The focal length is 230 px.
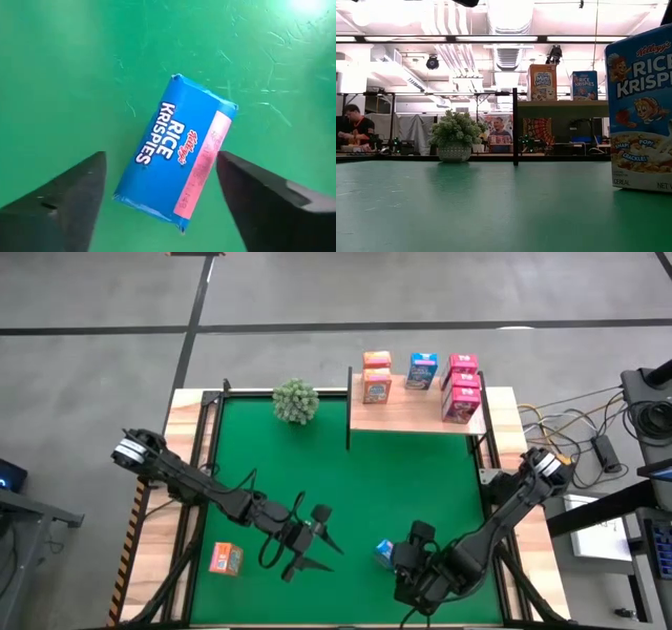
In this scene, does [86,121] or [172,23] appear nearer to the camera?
[86,121]

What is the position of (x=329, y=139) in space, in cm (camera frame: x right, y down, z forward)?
(17.7, 1.5, 26.8)

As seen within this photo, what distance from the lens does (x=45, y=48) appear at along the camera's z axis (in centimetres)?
24.3

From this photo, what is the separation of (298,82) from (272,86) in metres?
0.03

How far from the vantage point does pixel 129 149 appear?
0.23 m

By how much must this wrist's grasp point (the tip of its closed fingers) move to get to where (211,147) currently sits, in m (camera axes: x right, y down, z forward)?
(0.021, -0.007, 0.005)

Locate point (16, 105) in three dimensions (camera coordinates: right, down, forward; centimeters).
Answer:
(-15.9, -2.2, 22.5)

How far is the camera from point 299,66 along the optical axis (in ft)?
0.93

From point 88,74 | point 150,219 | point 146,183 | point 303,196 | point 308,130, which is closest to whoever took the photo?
point 303,196

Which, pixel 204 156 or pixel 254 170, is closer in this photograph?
pixel 254 170

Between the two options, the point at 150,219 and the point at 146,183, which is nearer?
the point at 146,183

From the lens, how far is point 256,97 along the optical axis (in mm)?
266

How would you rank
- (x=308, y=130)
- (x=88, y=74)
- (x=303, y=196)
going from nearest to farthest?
(x=303, y=196) → (x=88, y=74) → (x=308, y=130)

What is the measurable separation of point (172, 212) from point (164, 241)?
0.14 meters

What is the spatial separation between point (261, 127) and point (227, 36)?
115mm

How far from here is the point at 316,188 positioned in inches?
9.97

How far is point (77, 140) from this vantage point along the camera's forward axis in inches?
8.93

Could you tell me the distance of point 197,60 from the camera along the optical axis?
0.27 metres

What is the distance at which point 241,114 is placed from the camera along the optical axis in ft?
0.85

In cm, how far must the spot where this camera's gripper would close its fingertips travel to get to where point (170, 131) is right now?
1.6

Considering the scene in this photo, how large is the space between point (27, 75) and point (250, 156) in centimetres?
25.5

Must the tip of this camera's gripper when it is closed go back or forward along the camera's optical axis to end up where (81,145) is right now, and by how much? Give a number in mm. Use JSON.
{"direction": "forward", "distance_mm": 117}

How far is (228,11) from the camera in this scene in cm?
28.7

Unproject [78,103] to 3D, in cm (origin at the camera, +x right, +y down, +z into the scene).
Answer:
(-9.6, -2.4, 23.5)

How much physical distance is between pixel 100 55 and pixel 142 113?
82 mm

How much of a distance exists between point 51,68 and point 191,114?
0.19 meters

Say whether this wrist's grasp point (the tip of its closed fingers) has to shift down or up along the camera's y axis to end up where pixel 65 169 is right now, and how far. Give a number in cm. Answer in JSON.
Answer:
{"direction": "down", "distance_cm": 2.6}
